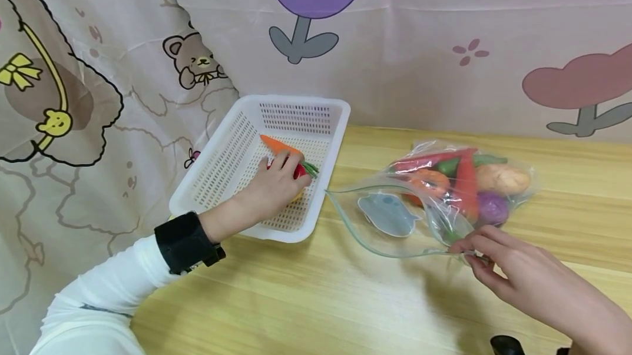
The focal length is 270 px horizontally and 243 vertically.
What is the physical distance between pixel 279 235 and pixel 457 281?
28.8 cm

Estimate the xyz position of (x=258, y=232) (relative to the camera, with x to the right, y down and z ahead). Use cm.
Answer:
(-9.2, 9.7, 42.8)

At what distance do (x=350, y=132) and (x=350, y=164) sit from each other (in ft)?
0.383

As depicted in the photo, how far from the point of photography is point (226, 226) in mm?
317

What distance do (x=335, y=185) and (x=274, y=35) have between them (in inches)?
12.73

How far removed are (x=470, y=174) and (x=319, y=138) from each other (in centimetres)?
31.5

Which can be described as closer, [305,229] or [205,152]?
[305,229]

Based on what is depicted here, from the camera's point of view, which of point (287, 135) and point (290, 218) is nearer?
point (290, 218)

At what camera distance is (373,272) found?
46.0 centimetres

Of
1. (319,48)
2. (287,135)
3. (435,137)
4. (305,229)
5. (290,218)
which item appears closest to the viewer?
(305,229)

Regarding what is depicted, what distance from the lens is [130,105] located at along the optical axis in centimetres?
44.9

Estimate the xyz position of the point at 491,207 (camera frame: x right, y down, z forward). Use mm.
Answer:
(276, 52, 443)

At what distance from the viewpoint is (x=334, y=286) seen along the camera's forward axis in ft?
1.496

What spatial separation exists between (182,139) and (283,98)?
250 millimetres

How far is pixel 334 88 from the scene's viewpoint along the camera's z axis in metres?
0.543

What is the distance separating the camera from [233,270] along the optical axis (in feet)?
1.577

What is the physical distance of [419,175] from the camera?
49.5cm

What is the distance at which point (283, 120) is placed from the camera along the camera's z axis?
0.639 m

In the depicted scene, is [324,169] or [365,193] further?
[365,193]

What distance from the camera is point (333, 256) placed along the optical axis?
18.99 inches

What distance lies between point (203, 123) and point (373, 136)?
411 mm

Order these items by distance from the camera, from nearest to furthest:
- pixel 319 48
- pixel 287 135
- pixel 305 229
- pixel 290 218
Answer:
pixel 305 229
pixel 319 48
pixel 290 218
pixel 287 135

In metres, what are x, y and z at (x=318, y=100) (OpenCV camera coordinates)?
(0.006, -0.185, 0.575)
